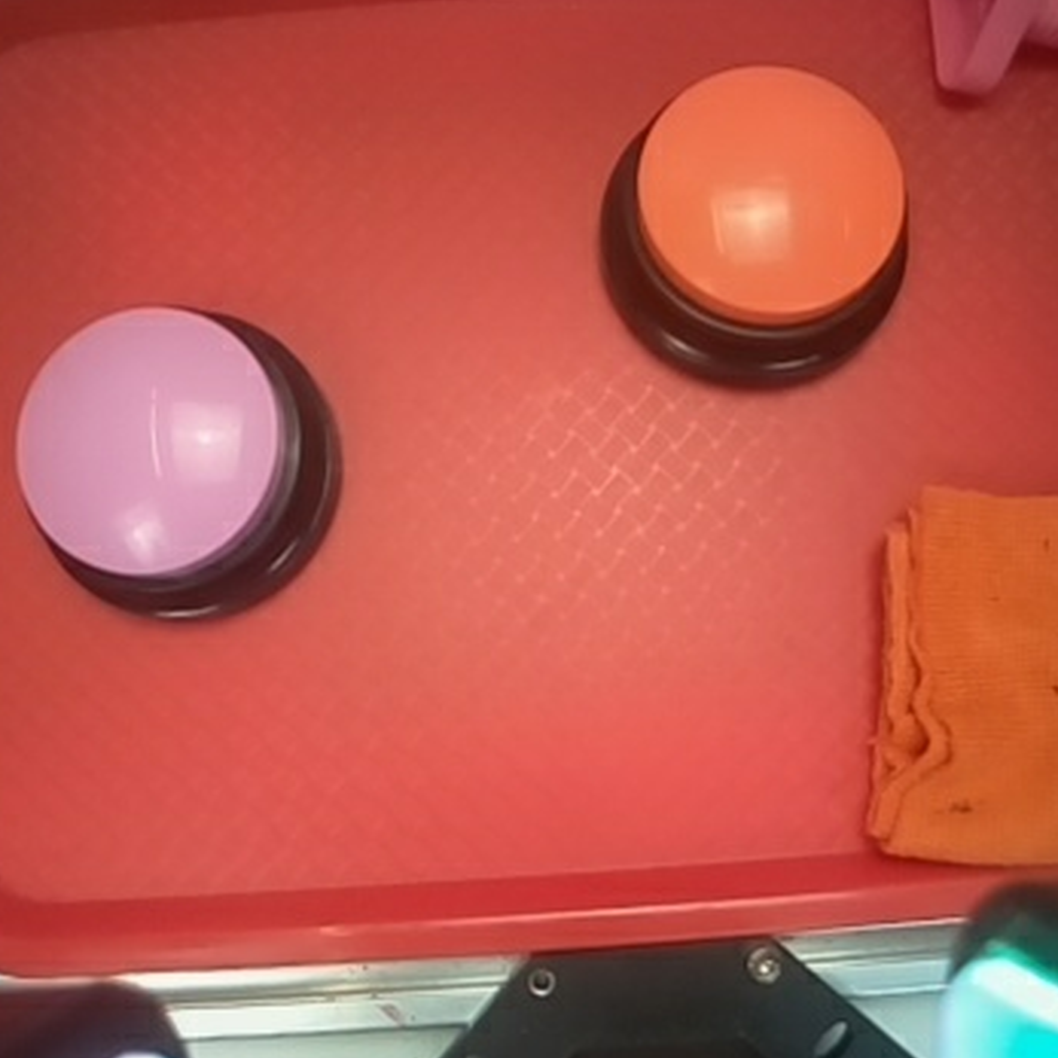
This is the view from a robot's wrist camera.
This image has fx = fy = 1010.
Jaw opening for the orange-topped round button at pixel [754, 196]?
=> 0.067 metres
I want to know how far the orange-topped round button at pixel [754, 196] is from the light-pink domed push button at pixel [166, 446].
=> 0.161 metres
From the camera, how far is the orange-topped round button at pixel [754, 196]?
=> 0.246 metres
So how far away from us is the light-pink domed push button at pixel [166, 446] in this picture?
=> 0.253 metres
